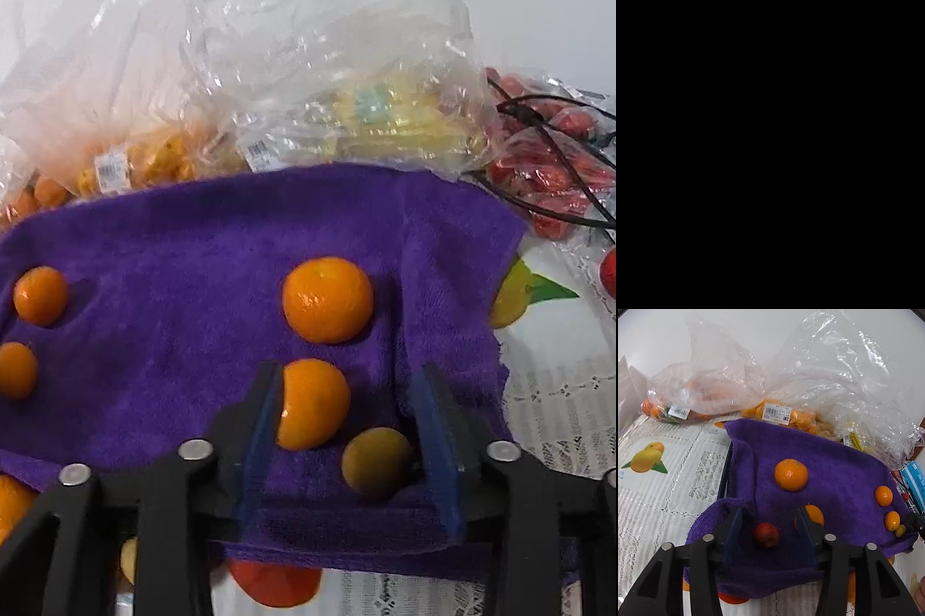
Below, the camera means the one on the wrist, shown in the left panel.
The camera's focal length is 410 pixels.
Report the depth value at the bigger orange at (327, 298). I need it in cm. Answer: Looks like 17.5 cm.
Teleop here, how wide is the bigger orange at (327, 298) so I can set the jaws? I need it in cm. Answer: About 4.1 cm across.
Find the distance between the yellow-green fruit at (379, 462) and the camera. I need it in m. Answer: Its depth is about 0.124 m.
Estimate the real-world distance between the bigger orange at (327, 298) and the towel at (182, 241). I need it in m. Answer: I get 0.143 m.
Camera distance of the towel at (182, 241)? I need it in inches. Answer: Roughly 10.5 in.
